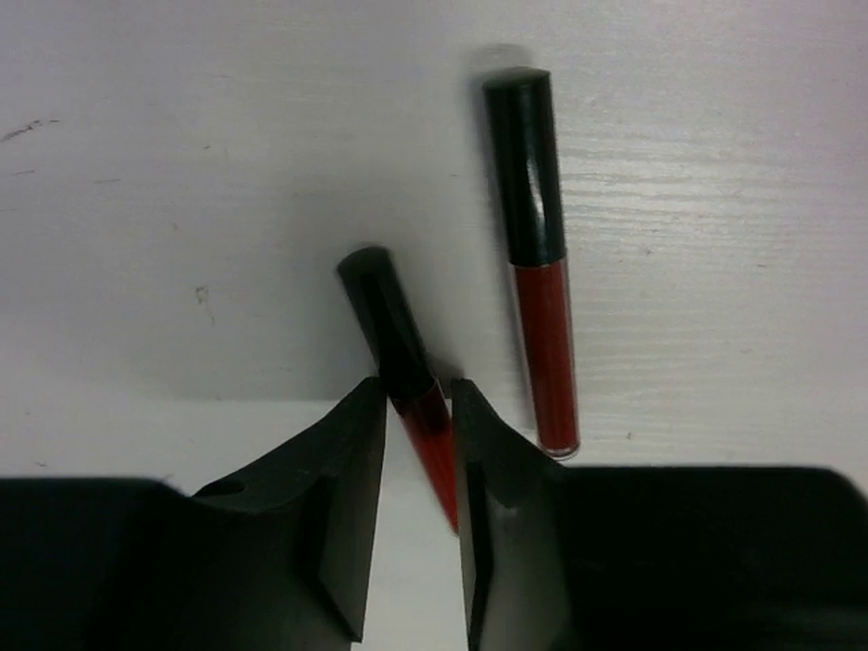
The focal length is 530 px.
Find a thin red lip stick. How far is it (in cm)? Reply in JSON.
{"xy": [520, 91], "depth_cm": 9.8}
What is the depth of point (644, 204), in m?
0.123
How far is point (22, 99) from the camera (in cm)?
10.5
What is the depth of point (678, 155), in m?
0.117
